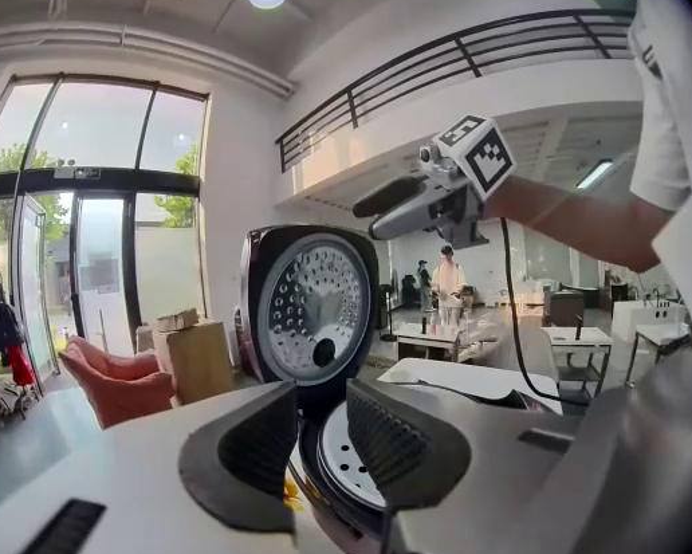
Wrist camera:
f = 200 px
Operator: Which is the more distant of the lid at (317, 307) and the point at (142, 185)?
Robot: point at (142, 185)
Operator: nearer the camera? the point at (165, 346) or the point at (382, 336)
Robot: point at (165, 346)
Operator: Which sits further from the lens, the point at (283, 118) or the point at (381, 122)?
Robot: point at (283, 118)
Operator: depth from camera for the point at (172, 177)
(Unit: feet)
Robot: 6.9
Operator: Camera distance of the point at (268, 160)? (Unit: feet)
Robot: 10.4
